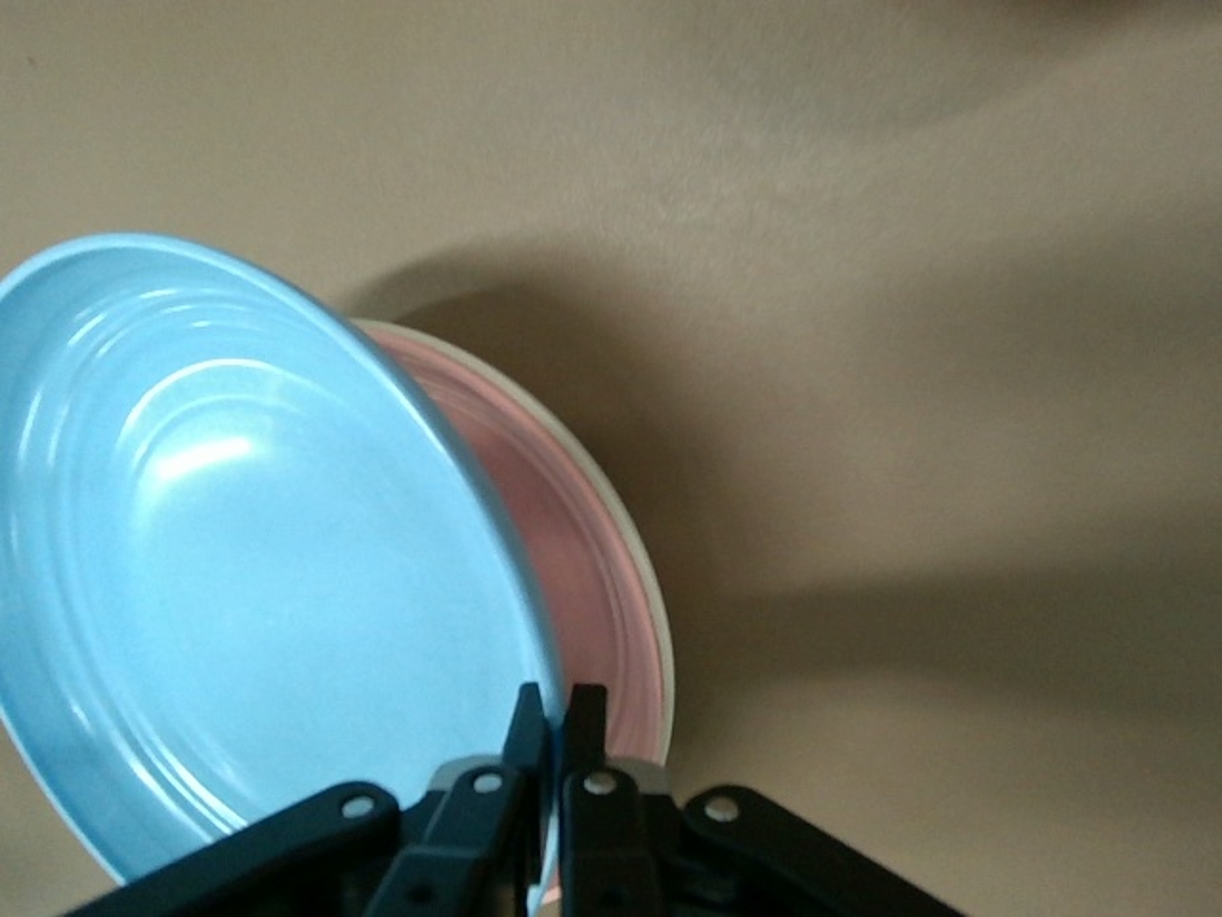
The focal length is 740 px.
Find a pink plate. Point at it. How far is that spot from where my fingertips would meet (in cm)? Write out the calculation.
Where the fingertips would meet: at (567, 730), depth: about 16.4 cm
Pink plate: at (575, 526), depth: about 19.1 cm
Ahead = object depth - fingertip depth = 19.1 - 16.4 = 2.7 cm
Right of the fingertips: about 0.0 cm
Down from the fingertips: about -4.3 cm
Straight-line distance = sqrt(ahead^2 + right^2 + down^2) = sqrt(2.7^2 + 0.0^2 + (-4.3)^2) = 5.1 cm
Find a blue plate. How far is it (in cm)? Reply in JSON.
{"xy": [270, 600], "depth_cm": 19.2}
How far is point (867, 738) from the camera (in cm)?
20.9
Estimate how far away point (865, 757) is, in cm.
21.1
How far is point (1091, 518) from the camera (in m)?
0.172
